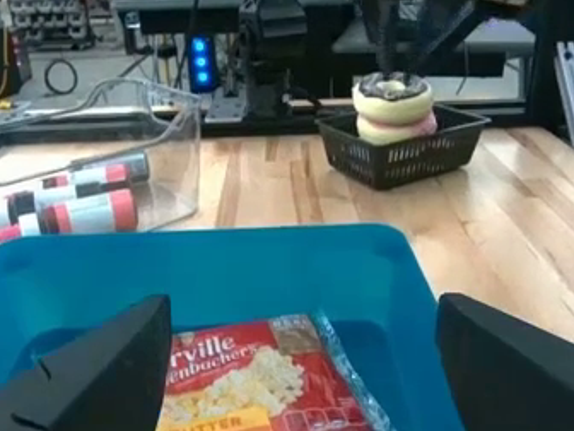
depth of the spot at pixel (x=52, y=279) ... 35 centimetres
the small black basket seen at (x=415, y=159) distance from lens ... 57 centimetres
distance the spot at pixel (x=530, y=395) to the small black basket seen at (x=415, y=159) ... 50 centimetres
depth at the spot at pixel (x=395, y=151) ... 55 centimetres
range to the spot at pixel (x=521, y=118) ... 74 centimetres
